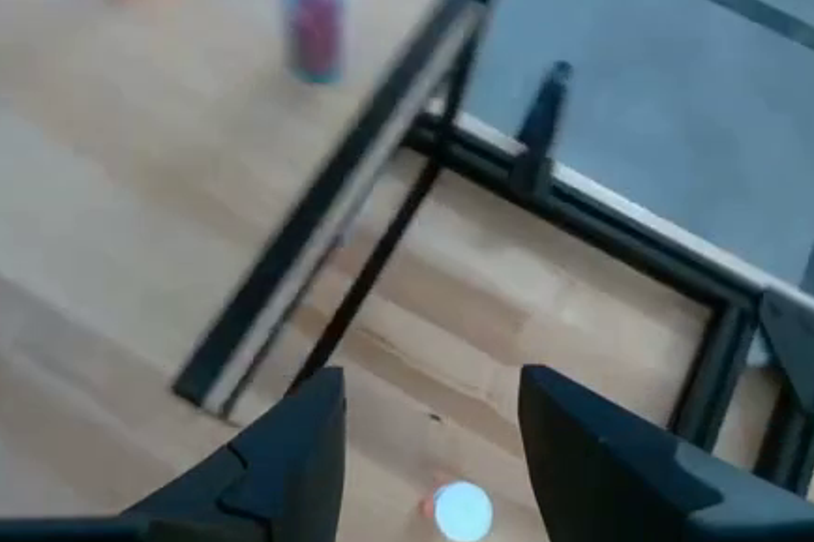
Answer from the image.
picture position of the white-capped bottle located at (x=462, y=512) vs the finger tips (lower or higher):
lower
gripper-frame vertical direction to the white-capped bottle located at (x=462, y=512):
down
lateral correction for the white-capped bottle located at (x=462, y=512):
right
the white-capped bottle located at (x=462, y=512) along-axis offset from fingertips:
127 mm
